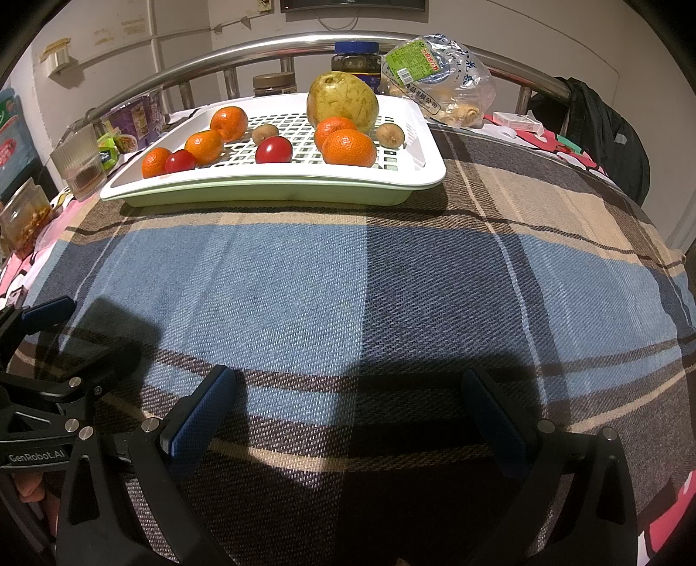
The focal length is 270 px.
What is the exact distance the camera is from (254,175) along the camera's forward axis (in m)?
0.149

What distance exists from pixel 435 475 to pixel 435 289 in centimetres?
9.3

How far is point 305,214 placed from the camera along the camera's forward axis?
0.178m

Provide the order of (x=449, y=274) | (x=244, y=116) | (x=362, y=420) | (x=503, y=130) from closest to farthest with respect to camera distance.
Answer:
1. (x=362, y=420)
2. (x=449, y=274)
3. (x=244, y=116)
4. (x=503, y=130)

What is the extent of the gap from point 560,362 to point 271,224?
197mm

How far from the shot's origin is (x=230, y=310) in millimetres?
130

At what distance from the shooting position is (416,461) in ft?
0.281

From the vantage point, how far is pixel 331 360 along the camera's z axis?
0.115 m

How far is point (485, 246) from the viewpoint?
0.528ft

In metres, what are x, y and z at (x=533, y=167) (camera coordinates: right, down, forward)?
(0.237, -0.150, 0.260)

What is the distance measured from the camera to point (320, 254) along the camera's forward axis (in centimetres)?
15.5

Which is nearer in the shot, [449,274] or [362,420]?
[362,420]

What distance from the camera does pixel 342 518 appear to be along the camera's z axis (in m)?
0.071

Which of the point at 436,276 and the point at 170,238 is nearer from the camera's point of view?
the point at 436,276

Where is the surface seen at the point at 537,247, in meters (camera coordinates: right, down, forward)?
(0.140, -0.028, 0.162)

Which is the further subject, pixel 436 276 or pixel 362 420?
pixel 436 276

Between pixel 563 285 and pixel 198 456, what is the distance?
0.217 meters

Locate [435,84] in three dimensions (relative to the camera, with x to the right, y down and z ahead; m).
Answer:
(0.125, -0.287, 0.294)

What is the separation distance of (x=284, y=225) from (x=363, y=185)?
5.9 centimetres

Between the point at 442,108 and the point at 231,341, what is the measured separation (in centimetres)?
39.8

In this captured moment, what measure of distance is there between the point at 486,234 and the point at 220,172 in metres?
0.186

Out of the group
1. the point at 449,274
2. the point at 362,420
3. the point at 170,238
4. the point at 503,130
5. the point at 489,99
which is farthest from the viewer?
the point at 503,130

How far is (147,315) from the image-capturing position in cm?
12.6
